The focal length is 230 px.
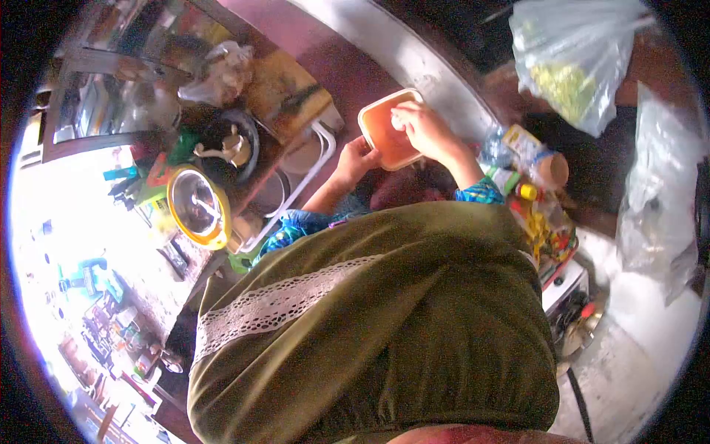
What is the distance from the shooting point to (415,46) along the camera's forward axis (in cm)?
67.5

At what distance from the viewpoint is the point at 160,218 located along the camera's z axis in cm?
53.5

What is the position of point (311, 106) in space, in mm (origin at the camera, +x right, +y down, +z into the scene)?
(-132, -269, 513)

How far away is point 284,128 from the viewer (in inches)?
20.41

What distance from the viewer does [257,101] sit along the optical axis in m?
0.478

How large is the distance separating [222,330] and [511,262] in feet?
1.162

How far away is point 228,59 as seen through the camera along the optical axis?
1.313 ft

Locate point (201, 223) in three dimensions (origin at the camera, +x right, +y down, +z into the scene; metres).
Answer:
(-0.479, 0.026, 0.545)

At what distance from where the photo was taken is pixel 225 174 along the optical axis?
20.37 inches

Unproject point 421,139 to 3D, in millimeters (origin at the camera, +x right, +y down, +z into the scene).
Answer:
(88, -116, 335)

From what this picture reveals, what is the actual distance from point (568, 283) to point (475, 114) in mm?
831

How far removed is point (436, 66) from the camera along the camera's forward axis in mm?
702

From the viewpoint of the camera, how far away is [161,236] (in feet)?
1.855

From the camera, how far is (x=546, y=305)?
69.3cm
